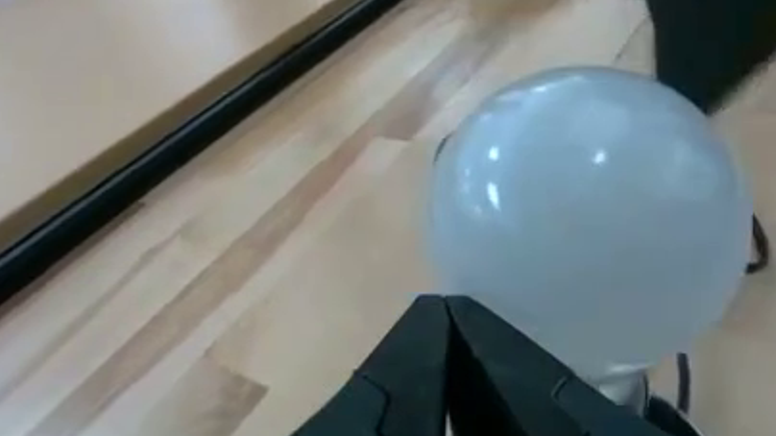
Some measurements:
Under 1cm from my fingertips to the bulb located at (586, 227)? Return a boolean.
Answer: False
